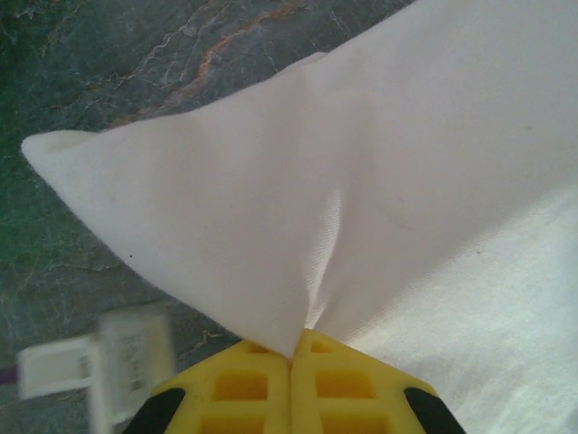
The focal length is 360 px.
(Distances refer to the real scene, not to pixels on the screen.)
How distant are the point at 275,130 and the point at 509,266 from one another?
14.0 centimetres

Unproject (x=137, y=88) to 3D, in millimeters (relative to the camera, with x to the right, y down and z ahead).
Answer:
(-108, -91, 252)

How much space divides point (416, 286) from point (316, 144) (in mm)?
92

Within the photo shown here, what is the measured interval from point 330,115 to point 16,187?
0.264 metres

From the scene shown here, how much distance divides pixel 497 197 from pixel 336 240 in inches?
3.34

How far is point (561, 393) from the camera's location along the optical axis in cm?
17.7

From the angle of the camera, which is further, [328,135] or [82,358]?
[328,135]

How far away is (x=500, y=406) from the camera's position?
7.11 inches

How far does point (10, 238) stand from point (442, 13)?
354mm

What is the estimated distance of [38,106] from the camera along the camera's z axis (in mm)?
279

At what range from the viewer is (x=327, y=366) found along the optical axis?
0.241 feet

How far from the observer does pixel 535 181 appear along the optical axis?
0.581ft

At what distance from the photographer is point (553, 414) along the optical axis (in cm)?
17.8

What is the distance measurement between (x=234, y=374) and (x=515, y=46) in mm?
206

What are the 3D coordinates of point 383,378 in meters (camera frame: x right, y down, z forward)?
(0.018, 0.031, 0.068)

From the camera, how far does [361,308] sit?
18.8 centimetres

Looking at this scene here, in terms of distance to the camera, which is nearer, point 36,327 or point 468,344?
point 468,344

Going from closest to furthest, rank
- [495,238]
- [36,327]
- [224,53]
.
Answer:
[495,238] < [224,53] < [36,327]

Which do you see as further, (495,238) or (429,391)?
(495,238)

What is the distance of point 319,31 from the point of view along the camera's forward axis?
0.212 metres

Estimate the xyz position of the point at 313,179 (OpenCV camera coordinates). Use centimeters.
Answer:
(1.3, -2.0, 19.1)

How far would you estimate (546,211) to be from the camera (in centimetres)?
17.6

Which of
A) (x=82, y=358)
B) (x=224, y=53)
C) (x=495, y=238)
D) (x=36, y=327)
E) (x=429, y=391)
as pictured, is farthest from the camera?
(x=36, y=327)
